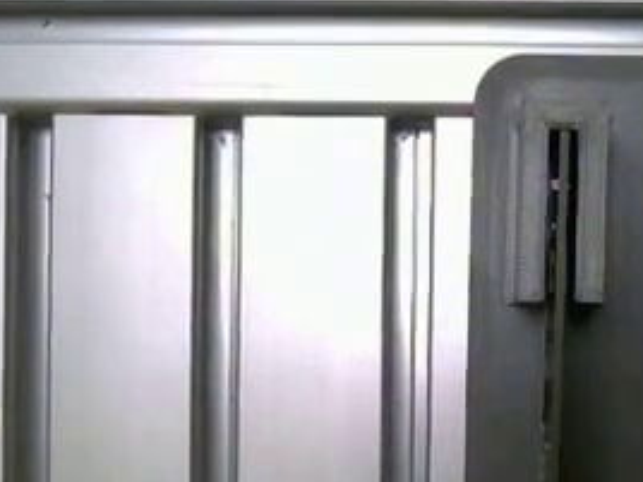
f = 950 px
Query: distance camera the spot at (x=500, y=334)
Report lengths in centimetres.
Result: 17.8
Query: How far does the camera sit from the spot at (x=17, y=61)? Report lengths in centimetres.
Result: 21.3
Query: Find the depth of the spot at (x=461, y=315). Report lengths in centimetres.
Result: 19.0
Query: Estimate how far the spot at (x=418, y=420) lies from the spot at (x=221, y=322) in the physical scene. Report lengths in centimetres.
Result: 4.6
